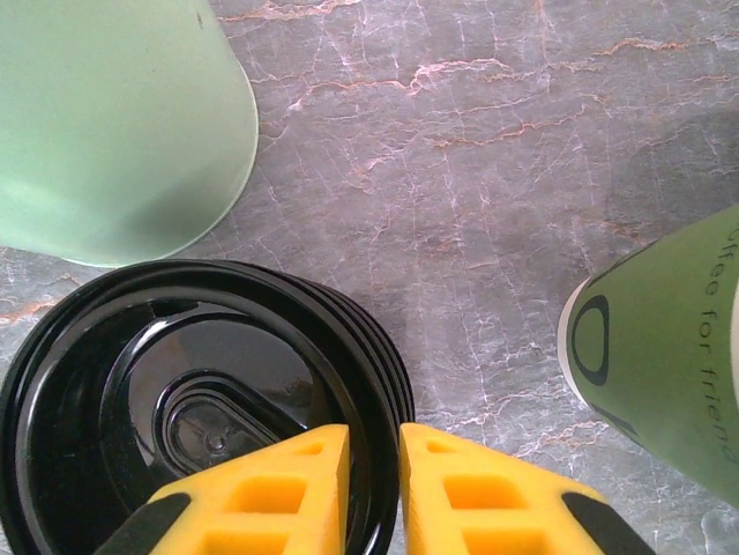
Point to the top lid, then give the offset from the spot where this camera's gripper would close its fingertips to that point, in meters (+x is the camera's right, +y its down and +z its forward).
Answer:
[198,394], offset (-0.046, -0.004, 0.023)

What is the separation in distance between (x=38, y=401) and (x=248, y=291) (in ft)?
0.178

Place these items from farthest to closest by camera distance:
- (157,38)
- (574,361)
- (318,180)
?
(318,180) > (574,361) > (157,38)

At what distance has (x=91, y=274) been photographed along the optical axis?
169 millimetres

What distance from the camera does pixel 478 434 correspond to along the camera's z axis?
16.5 centimetres

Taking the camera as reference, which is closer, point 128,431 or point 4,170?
point 4,170

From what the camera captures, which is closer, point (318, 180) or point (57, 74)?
point (57, 74)

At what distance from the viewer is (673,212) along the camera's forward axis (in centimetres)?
17.6

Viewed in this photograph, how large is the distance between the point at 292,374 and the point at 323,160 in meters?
0.092

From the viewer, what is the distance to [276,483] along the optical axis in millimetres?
71

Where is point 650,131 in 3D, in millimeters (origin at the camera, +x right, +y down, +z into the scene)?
(111, -57, 179)

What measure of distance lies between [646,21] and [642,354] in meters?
0.154

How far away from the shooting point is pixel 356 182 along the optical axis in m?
0.175

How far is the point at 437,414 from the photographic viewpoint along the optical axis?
0.166 metres

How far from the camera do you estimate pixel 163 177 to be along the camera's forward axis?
0.124 m

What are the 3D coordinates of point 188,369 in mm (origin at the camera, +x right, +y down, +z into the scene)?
(-48, 25, 116)

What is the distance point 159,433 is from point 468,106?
0.510 ft

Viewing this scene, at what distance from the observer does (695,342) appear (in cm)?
8.6
